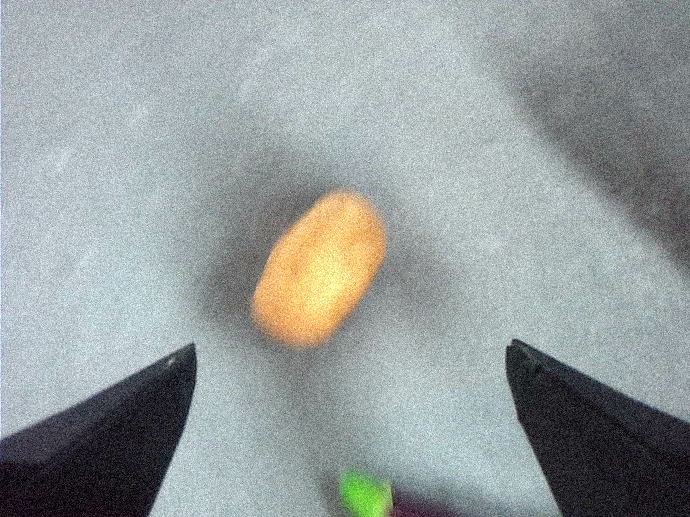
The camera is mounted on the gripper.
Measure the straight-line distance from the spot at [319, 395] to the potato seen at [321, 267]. 85 mm
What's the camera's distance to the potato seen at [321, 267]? 276 mm
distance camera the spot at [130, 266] 346 mm
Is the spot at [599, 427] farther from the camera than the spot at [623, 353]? no
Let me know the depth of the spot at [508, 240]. 326 mm
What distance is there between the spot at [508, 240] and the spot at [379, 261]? 92 mm
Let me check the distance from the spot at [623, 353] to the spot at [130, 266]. 327 mm
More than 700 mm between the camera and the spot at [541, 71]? no
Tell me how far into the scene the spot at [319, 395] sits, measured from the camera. 306 mm
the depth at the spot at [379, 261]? 298 mm
